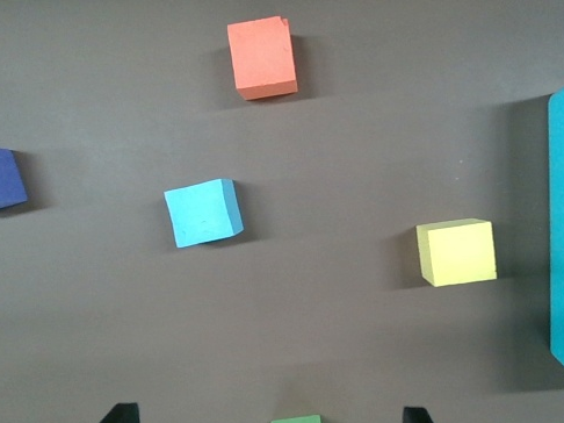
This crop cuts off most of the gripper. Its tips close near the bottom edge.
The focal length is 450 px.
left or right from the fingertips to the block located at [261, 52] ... left
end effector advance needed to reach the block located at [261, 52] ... 31 centimetres
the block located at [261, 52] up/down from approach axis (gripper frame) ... 22 centimetres up
